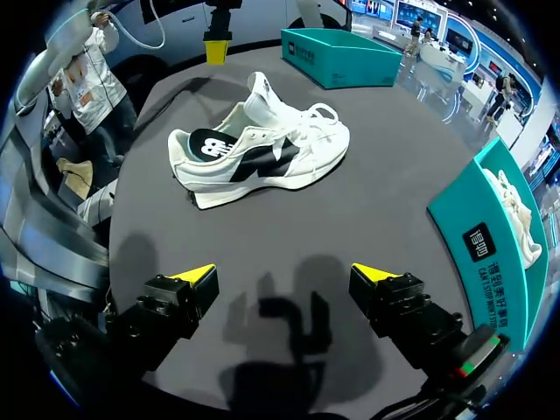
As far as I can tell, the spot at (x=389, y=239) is 0.244m from the camera.
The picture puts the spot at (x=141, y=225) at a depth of 0.272m.
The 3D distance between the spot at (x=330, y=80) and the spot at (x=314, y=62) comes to 0.085m.
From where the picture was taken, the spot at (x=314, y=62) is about 0.435m away.
